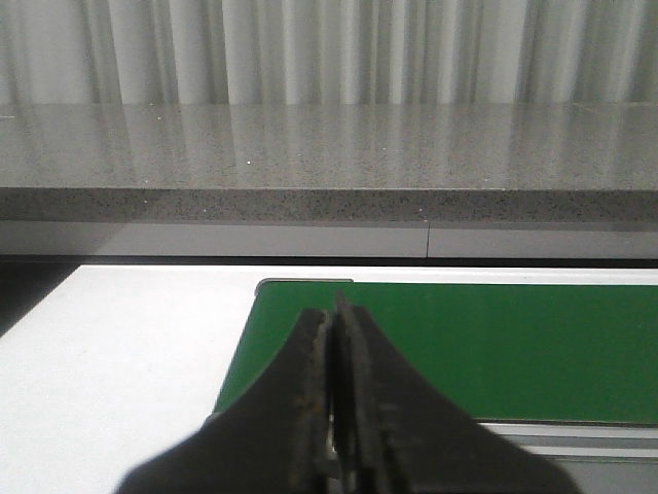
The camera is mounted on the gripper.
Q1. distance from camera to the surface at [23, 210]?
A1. 23.2 inches

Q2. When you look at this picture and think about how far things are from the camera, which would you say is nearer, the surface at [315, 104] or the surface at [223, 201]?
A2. the surface at [223, 201]

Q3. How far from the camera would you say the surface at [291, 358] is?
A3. 3.4 inches

